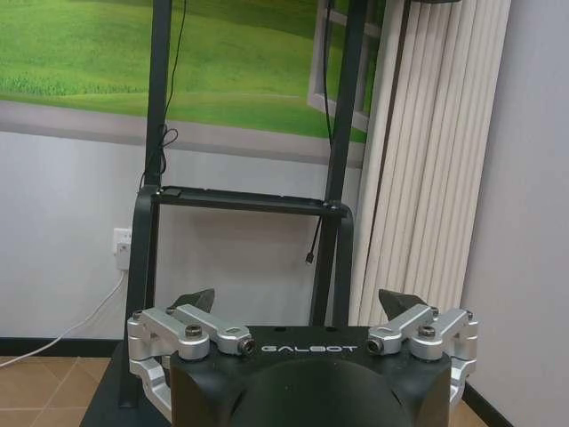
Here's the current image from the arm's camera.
### Tell which is farther away: the surface at (111, 375) or the surface at (245, 295).
The surface at (245, 295)

### What's the depth to the surface at (117, 63) in centimeters?
99.0 centimetres

### Is it the case that the surface at (367, 138) lies farther from the camera than the surface at (138, 296)? Write 1 for yes and 0 for no.
1

### If you stretched a string from the surface at (367, 138) straight to the surface at (560, 207), how long would it be in centimeters?
53.0 centimetres

### If I drew a straight line from the surface at (138, 296) to the surface at (111, 375), how long would it be in centimeters?
27.0 centimetres

